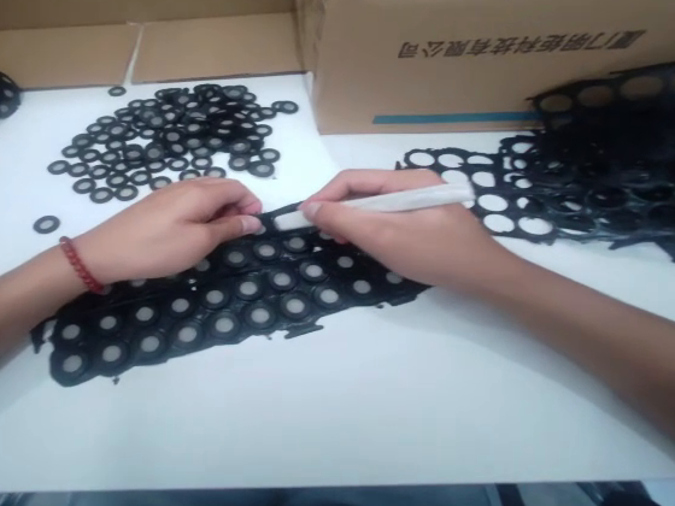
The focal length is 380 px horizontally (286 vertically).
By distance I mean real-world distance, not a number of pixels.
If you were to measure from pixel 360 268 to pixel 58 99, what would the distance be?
0.366 meters

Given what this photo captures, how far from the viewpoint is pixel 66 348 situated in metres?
0.219

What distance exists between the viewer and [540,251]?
29.7 centimetres

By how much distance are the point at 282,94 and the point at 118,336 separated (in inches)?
12.20

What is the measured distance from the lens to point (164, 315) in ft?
0.775

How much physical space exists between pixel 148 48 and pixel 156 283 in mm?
400

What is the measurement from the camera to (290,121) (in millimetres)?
329

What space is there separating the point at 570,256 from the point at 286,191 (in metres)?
0.194

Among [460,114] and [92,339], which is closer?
[92,339]

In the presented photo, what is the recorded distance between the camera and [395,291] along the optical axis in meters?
0.268

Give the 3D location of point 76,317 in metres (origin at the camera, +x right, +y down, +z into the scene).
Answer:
(-0.161, 0.056, 0.226)

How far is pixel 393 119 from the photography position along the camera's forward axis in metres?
0.309

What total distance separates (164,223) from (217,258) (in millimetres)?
62

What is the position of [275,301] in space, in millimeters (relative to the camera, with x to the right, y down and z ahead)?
(-39, 39, 251)

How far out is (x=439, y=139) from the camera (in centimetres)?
33.8

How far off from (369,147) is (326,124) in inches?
1.77

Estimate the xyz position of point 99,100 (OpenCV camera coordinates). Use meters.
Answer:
(-0.234, -0.198, 0.311)

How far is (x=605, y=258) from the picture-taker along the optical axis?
11.98 inches

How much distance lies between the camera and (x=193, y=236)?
19.9 cm
